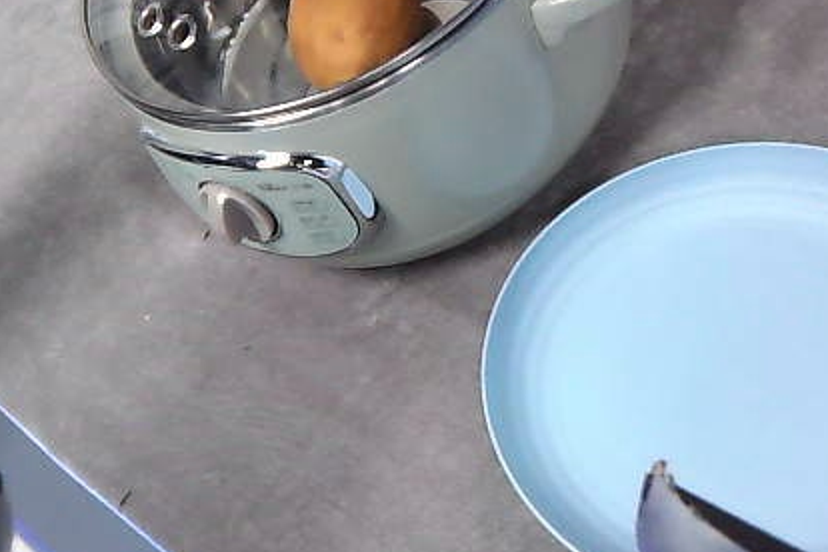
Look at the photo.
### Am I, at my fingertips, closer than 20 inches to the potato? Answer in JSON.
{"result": true}

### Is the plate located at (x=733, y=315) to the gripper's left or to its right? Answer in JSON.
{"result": "right"}

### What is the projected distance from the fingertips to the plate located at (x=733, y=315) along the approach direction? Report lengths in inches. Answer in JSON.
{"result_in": 9.4}

